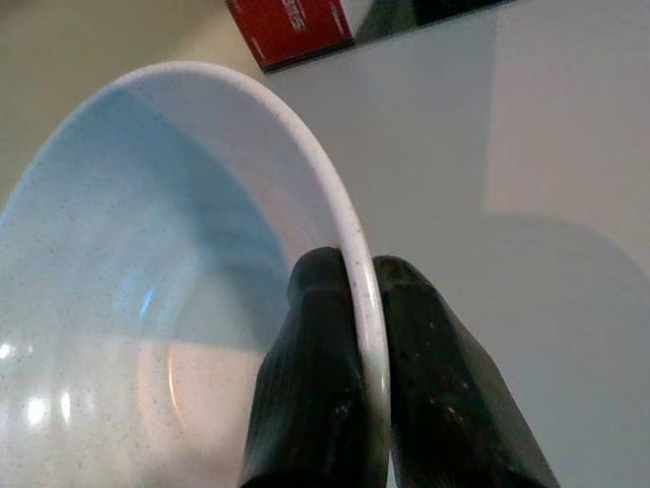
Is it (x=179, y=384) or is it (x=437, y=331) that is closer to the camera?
(x=437, y=331)

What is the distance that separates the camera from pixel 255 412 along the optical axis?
0.061 m

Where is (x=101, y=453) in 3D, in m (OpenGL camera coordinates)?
(-0.082, -0.079, -0.150)

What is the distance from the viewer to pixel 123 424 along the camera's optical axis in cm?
15.3

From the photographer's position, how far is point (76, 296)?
0.159 m

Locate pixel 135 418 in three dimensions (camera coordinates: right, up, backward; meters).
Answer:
(-0.071, -0.067, -0.153)

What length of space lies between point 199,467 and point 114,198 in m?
0.099

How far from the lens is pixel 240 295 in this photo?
14.6 cm

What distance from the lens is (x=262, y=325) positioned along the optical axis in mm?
139

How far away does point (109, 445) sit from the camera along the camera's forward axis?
0.495 feet

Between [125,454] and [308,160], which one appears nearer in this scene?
[308,160]

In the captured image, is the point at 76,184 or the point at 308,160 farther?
the point at 76,184

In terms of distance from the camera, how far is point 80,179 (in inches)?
5.68

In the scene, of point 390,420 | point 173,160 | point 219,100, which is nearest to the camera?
point 390,420

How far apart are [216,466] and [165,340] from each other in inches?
1.94

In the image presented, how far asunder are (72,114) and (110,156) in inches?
0.66

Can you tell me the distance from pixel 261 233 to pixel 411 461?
0.090m

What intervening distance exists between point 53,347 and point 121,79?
0.106m

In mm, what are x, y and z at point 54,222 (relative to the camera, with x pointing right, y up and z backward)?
(-99, 6, -150)

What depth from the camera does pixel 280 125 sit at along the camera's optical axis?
0.085 m

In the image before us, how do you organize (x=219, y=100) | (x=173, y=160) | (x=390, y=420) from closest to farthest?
(x=390, y=420) → (x=219, y=100) → (x=173, y=160)

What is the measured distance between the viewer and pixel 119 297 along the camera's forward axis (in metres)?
0.160
